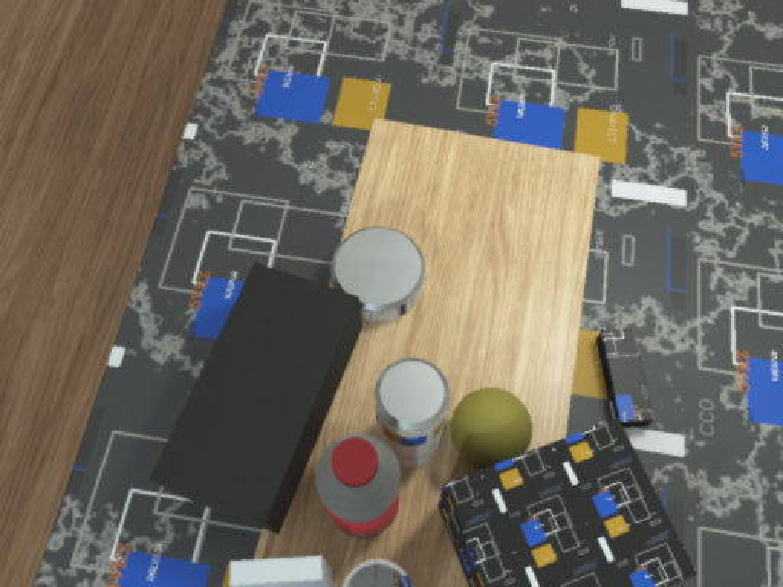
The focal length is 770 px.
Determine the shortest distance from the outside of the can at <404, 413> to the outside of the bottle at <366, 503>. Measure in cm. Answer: around 0.9 cm
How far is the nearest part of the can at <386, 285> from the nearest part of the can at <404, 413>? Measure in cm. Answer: around 8.1 cm
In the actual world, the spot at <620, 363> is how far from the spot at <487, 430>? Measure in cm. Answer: around 14.9 cm
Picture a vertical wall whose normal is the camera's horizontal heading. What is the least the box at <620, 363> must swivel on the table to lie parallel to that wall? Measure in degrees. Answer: around 86 degrees
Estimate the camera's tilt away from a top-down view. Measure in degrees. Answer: around 24 degrees
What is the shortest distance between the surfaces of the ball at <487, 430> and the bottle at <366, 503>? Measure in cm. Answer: around 5.4 cm
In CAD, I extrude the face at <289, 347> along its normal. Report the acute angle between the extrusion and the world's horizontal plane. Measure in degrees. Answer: around 90 degrees
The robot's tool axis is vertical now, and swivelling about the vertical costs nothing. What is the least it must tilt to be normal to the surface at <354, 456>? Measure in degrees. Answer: around 0 degrees
